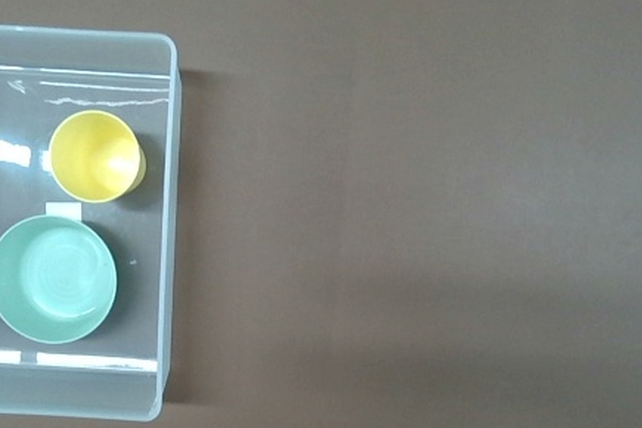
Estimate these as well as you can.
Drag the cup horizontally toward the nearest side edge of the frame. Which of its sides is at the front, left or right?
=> Left.
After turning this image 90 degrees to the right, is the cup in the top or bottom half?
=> Top.
